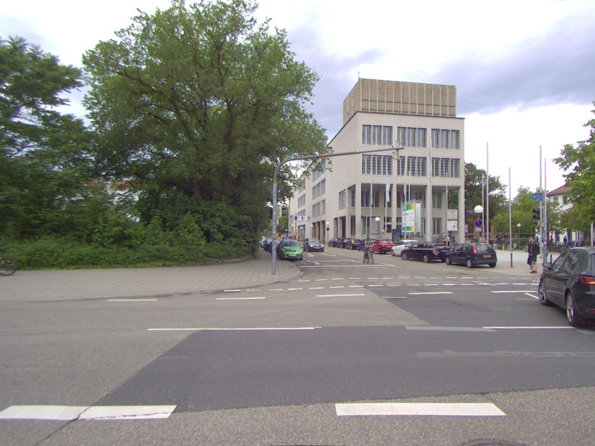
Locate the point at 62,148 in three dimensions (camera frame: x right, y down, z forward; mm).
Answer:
(-11775, -3582, 18795)

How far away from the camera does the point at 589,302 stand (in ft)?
19.1

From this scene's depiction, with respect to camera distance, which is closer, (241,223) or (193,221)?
(193,221)

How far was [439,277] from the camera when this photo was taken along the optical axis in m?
14.4

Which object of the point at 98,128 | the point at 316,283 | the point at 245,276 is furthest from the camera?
the point at 98,128

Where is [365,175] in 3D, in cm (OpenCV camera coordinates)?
(990, -656, 5308)

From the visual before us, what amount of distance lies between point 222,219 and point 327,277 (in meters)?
10.6

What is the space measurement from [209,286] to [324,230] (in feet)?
205

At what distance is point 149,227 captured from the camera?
19.6 metres

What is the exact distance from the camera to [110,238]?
18.1 m

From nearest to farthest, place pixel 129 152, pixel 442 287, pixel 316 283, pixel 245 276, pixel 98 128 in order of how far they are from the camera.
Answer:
1. pixel 442 287
2. pixel 316 283
3. pixel 245 276
4. pixel 98 128
5. pixel 129 152

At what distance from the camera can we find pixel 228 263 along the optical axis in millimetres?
20452

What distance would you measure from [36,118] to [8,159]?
6.96 meters

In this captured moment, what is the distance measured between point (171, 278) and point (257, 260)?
31.6 ft

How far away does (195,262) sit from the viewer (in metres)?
19.9

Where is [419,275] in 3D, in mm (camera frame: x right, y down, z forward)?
(5036, 2101, 14950)

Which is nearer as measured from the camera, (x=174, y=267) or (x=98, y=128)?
(x=174, y=267)

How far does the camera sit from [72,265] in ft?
54.0

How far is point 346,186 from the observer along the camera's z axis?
58.3m

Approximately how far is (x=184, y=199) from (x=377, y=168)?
3681 cm

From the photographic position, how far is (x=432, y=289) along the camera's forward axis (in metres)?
10.9

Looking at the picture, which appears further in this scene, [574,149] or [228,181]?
[228,181]

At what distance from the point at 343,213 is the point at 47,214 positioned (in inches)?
1882
